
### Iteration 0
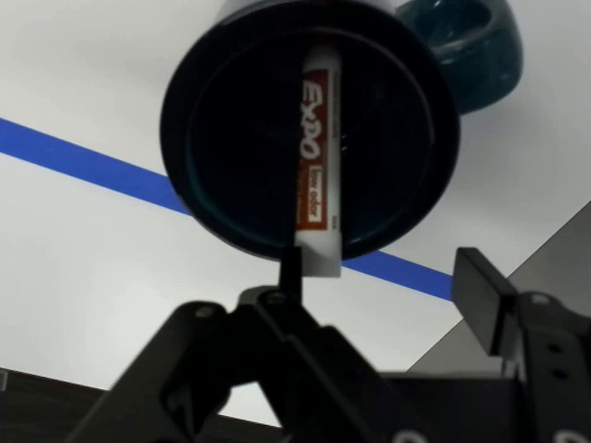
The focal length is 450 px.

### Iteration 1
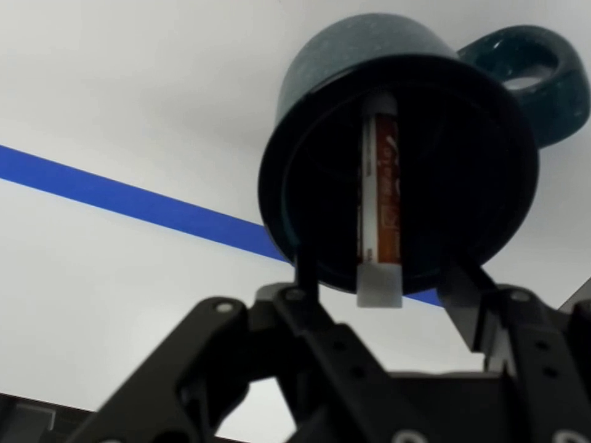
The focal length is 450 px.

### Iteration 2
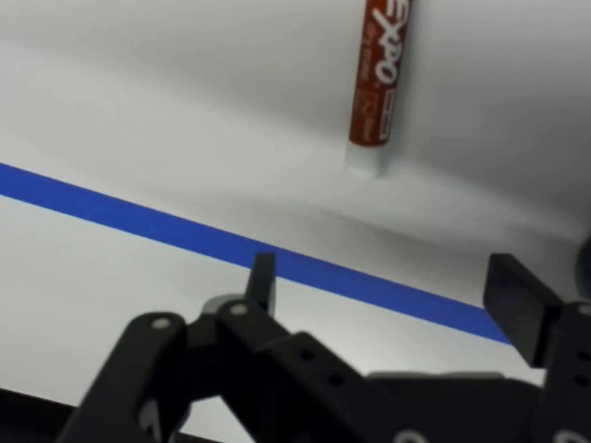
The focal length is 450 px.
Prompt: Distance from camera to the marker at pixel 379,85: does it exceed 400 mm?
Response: nope

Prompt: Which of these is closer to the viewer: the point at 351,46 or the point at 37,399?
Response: The point at 351,46 is closest.

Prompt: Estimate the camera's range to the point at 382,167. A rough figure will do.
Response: It's roughly 211 mm from the lens.

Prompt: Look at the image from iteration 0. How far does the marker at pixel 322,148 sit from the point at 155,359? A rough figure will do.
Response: Close to 107 mm.

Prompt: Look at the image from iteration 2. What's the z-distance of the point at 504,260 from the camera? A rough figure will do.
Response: Approximately 149 mm.

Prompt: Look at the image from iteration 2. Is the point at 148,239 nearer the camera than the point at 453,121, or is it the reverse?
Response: Going with the point at 453,121.

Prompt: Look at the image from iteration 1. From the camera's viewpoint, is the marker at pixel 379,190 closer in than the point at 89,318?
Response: yep

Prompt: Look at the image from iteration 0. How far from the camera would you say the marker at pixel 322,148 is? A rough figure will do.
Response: That's 177 mm.

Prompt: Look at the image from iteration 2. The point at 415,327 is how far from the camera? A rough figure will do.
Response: About 280 mm.

